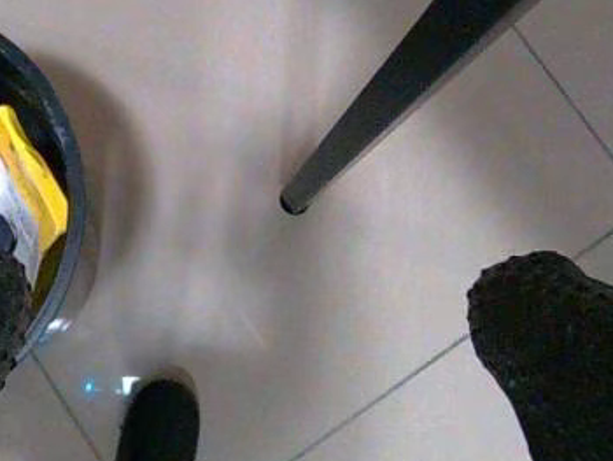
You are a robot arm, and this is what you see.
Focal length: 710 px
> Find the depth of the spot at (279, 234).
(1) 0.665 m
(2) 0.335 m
1
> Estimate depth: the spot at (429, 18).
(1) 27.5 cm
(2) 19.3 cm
1
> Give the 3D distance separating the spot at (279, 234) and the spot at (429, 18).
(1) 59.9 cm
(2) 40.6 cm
2
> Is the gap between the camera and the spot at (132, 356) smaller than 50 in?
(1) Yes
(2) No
1
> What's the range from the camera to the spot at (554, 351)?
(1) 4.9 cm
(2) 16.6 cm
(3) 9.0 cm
3
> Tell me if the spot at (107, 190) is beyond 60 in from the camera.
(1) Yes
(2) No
2
